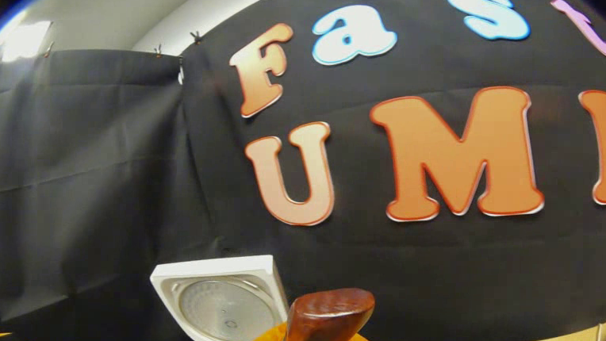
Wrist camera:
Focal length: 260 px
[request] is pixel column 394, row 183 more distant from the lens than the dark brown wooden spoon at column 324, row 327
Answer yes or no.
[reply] Yes
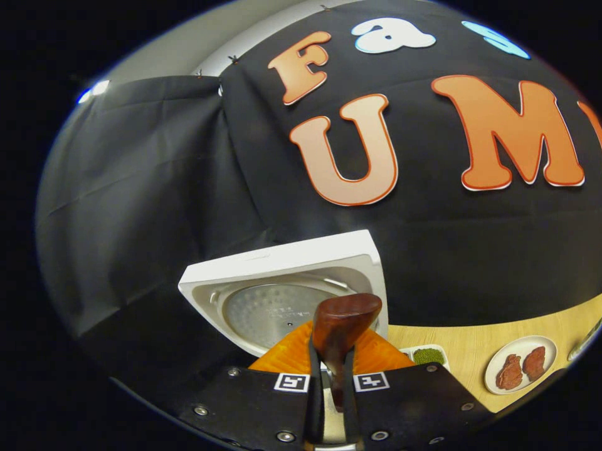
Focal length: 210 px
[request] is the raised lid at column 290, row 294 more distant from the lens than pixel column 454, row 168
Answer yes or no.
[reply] No
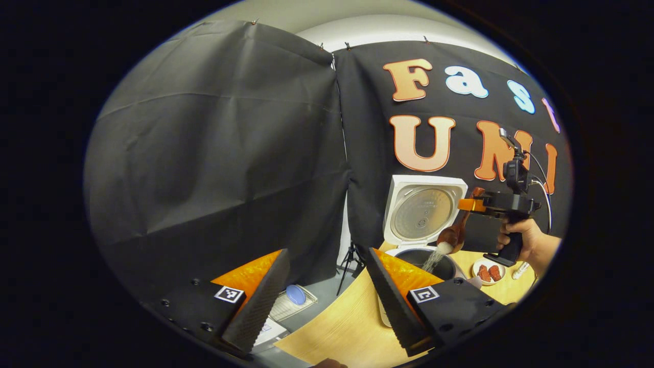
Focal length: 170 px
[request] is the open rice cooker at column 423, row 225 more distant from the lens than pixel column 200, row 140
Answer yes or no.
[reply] Yes
